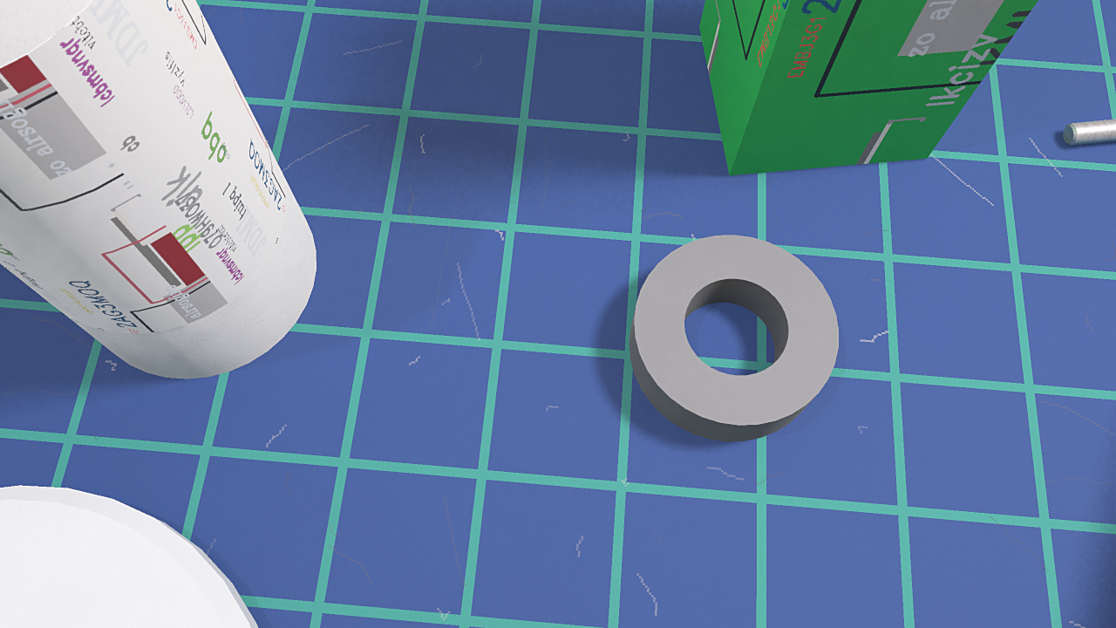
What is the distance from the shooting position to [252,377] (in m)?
0.297

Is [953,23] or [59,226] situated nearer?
[59,226]

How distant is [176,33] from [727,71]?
0.605ft

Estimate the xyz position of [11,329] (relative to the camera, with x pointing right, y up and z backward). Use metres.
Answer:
(-0.178, -0.005, -0.302)

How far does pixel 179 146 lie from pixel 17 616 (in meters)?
0.141

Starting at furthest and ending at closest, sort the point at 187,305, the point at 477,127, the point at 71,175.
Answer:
the point at 477,127 → the point at 187,305 → the point at 71,175

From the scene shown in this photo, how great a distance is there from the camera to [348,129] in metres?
0.333

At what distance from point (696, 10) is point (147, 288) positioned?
22.5 cm

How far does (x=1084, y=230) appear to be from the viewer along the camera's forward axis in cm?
32.0

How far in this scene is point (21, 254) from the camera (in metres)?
0.214

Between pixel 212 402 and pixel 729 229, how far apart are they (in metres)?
0.179

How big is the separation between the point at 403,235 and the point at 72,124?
0.143 meters

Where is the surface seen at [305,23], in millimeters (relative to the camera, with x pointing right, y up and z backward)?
(-95, 110, -350)

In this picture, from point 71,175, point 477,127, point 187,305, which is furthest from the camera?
point 477,127

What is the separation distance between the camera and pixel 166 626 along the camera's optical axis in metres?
0.251

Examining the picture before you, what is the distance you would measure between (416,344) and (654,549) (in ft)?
0.325

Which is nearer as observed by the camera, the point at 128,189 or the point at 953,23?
the point at 128,189

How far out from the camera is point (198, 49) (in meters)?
0.206

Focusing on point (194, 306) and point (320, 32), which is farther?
point (320, 32)

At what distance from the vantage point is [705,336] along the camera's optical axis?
304mm

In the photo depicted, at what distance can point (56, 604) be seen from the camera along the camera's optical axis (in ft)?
0.828

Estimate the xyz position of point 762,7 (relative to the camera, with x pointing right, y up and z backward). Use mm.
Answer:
(59, 89, -269)

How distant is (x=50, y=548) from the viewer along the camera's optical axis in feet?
0.847
